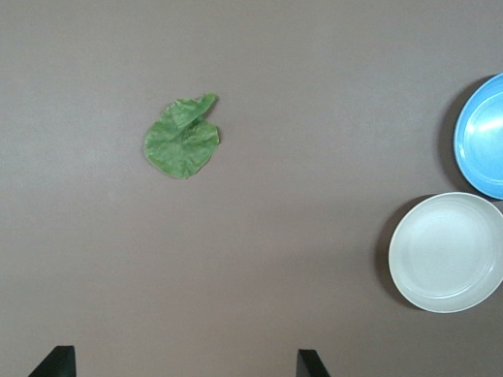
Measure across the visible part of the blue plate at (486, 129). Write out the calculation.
True span ~ 16.5 cm
Edges: (485, 83), (485, 193)
Apparent span = 193 - 83 = 110 px
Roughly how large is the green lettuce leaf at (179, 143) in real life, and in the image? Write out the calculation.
True span ~ 14.0 cm
Edges: (159, 168), (216, 99)
Apparent span = sqrt((216 - 159)**2 + (168 - 99)**2) = 89 px
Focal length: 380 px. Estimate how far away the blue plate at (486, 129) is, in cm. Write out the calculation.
Depth = focal length * true span / apparent span = 380 * 16.5 / 110 = 57.0 cm
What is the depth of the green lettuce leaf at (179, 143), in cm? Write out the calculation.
Depth = focal length * true span / apparent span = 380 * 14.0 / 89 = 59.8 cm
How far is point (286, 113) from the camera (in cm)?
58.9
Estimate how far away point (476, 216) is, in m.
0.596
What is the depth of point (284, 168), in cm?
60.2
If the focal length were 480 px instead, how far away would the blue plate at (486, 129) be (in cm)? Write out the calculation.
Depth = focal length * true span / apparent span = 480 * 16.5 / 110 = 72.0 cm
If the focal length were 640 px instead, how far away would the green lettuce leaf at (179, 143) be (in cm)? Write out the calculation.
Depth = focal length * true span / apparent span = 640 * 14.0 / 89 = 100.7 cm
